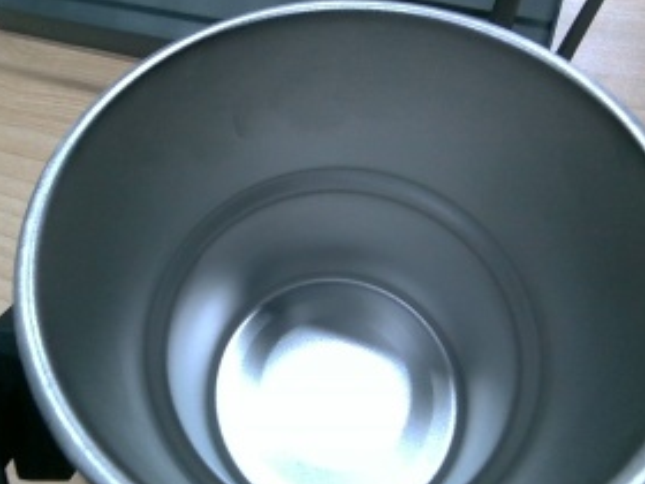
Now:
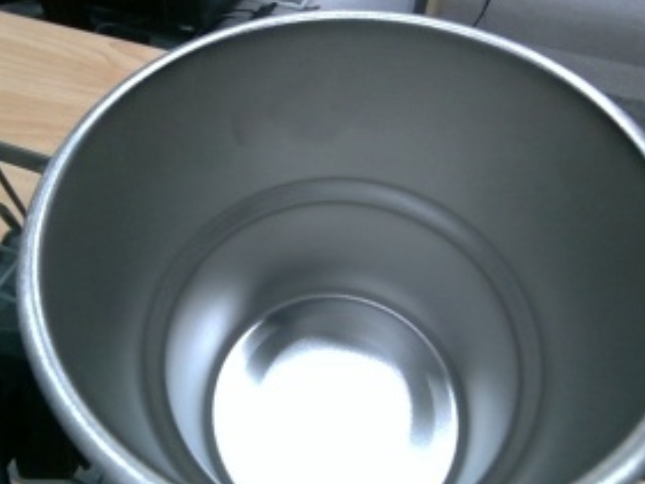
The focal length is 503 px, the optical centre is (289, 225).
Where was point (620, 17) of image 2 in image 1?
out of view
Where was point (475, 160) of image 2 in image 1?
moved
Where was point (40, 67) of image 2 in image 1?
out of view
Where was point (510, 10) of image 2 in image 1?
out of view
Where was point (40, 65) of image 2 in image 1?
out of view
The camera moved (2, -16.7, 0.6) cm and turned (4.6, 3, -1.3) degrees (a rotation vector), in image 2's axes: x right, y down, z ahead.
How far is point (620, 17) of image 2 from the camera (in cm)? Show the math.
Same point in image 1: out of view, so can't triangulate
Depth ≈ 166.0 cm
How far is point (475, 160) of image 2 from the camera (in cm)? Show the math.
Same point in image 1: it moved, so can't triangulate
Depth ≈ 7.8 cm
